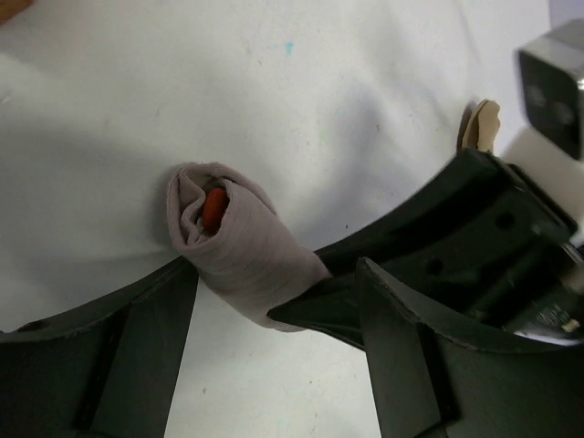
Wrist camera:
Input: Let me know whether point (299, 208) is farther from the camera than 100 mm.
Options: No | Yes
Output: Yes
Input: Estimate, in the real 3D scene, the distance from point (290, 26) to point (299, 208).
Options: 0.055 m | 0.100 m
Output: 0.100 m
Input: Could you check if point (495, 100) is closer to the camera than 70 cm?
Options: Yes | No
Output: Yes
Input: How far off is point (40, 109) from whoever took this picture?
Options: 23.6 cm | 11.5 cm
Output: 11.5 cm
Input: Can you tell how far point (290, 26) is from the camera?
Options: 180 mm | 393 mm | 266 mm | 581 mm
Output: 180 mm
